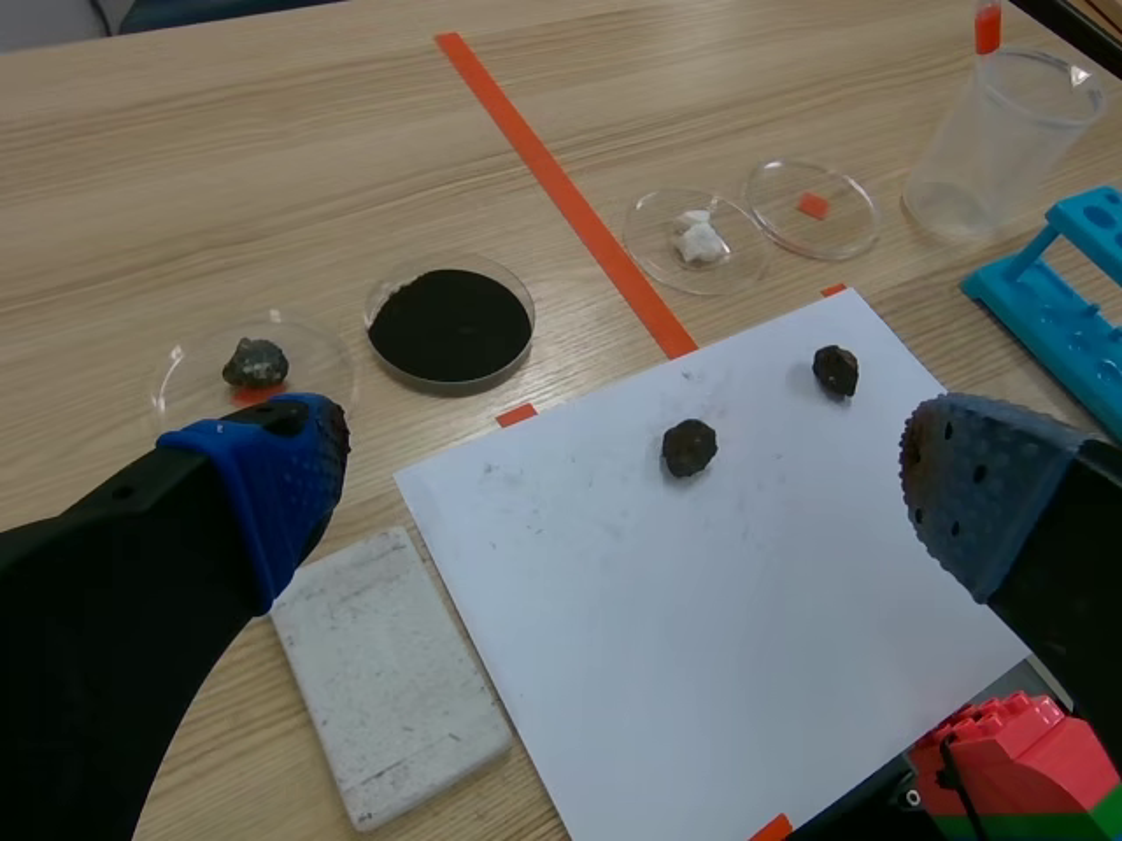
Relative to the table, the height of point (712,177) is 0.00 metres.
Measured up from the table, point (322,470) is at 0.19 metres.
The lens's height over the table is 0.29 metres.
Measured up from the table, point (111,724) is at 0.21 metres.
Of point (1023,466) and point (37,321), point (37,321) is lower.
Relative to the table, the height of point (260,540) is 0.20 metres.
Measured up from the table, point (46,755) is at 0.22 metres.
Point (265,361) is 0.02 metres above the table.
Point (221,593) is 0.20 metres above the table.
